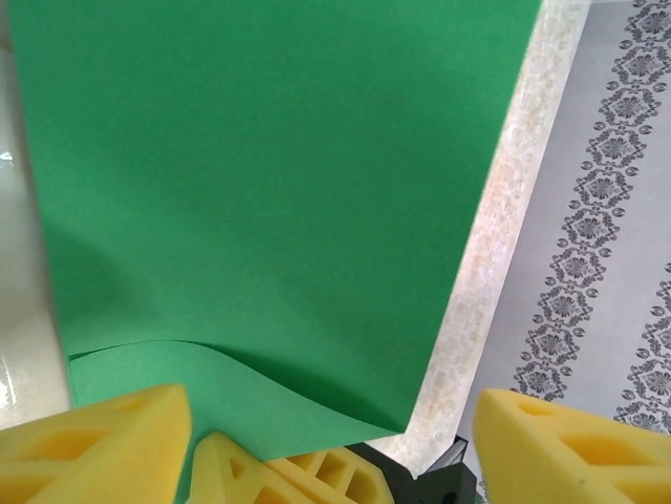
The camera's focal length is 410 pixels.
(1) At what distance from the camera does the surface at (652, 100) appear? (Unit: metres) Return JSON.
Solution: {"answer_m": 0.569}
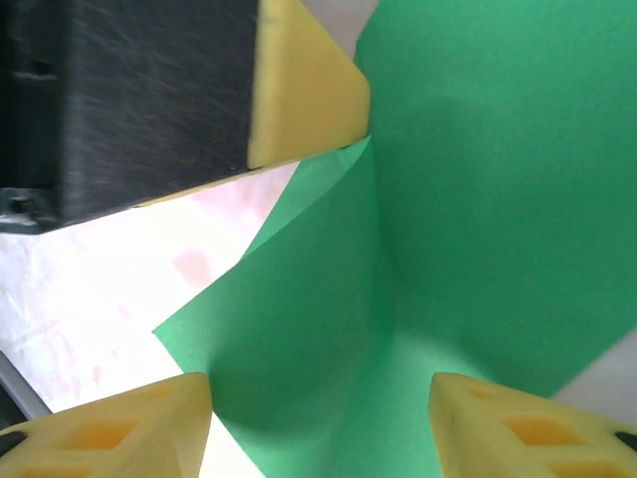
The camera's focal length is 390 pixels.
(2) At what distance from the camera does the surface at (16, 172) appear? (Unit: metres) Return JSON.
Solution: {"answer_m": 0.063}
